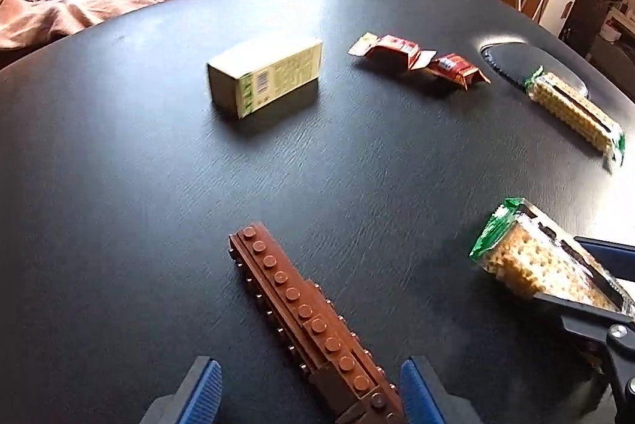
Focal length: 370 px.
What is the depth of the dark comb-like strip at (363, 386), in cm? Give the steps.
Physical size: about 2.2 cm
Edges: (329, 407), (384, 374)
Size in pixels = sqrt((384 - 329)^2 + (407 - 374)^2) = 64 px
Distance from the camera = focal length * physical size / size in pixels = 370 * 2.2 / 64 = 12.7 cm
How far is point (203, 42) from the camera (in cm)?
25.4
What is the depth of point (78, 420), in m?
0.12
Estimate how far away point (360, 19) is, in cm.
29.8
